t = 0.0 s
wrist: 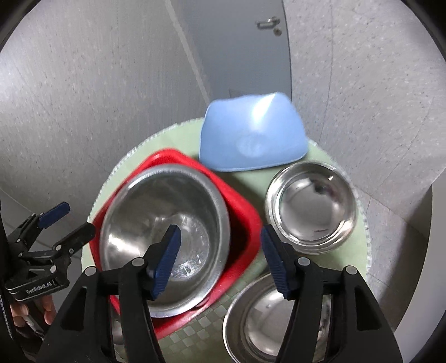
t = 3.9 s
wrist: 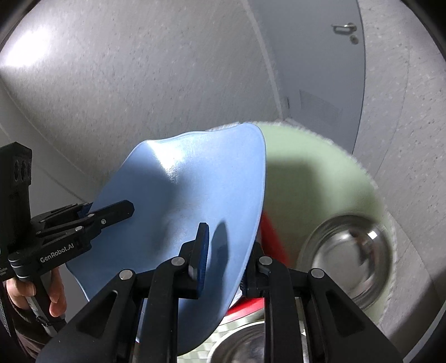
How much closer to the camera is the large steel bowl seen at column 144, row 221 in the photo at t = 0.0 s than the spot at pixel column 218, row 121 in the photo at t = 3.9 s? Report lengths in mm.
1188 mm
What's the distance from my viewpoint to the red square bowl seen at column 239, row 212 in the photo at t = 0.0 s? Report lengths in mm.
about 183 mm
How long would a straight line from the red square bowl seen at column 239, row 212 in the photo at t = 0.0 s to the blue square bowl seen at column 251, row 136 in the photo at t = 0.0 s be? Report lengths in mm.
about 195 mm
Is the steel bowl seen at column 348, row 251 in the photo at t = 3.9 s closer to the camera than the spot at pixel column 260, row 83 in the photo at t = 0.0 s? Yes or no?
yes
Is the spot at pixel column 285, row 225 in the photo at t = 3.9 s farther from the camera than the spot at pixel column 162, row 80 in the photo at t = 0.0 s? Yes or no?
no
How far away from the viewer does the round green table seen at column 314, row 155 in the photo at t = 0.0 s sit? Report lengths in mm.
about 270 mm
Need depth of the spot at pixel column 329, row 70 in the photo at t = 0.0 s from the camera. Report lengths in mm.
about 591 mm
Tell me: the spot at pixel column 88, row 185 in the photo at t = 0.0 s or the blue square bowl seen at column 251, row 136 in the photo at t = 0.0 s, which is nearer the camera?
the blue square bowl seen at column 251, row 136 in the photo at t = 0.0 s
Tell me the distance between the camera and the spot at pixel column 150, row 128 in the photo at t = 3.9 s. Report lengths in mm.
about 1230 mm
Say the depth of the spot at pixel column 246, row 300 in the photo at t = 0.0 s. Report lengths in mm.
about 146 mm
